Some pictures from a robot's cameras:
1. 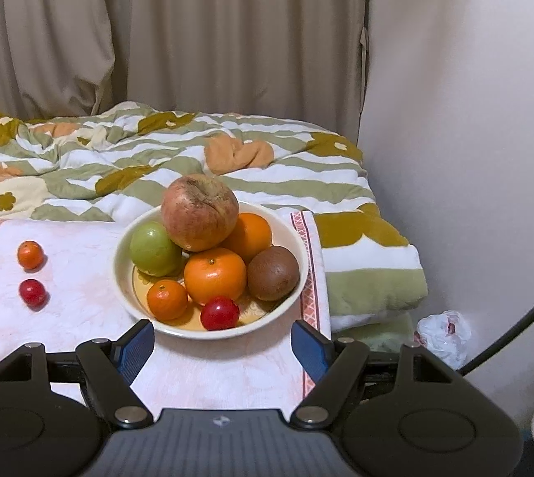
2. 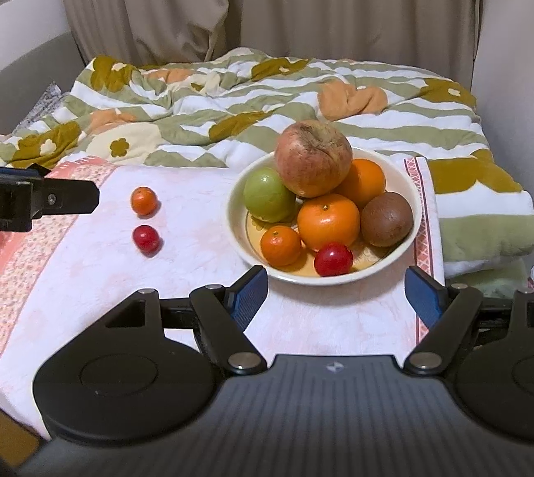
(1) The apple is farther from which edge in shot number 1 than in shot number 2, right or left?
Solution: right
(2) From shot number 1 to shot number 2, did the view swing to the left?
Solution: yes
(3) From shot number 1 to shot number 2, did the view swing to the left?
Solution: yes
